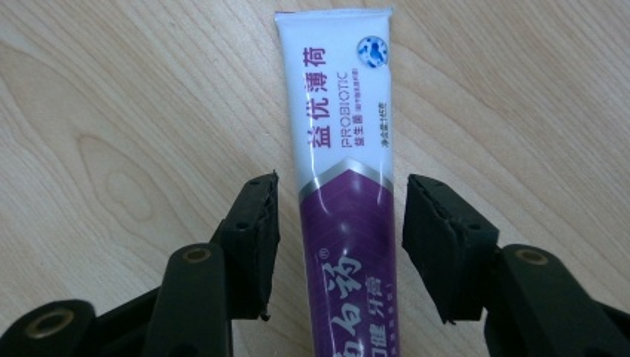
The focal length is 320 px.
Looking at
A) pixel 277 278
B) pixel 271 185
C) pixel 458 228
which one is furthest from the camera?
pixel 277 278

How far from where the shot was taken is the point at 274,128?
0.430ft

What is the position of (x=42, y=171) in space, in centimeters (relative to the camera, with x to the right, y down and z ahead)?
(-11.1, -0.3, 13.1)

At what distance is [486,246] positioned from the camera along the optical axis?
0.07 meters

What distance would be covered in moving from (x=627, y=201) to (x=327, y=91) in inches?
5.06

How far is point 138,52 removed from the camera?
13.3 centimetres

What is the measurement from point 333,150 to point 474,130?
0.06m

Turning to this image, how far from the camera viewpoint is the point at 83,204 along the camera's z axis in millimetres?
130

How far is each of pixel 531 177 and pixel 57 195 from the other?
0.19m

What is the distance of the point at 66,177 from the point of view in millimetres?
131

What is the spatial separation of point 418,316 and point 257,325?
2.52 inches

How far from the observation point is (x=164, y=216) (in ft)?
0.43

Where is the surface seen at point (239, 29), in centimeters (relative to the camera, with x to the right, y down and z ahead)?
(-3.1, -6.2, 13.3)

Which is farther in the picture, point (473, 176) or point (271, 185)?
point (473, 176)

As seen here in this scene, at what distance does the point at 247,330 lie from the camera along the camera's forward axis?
128 millimetres

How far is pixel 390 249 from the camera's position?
0.367 feet

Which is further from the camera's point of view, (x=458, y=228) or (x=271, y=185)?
(x=271, y=185)

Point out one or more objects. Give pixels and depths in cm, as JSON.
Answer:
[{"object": "bench", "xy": [112, 95], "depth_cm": 13.2}, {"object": "toothpaste tube", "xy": [342, 194], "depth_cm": 11.1}]
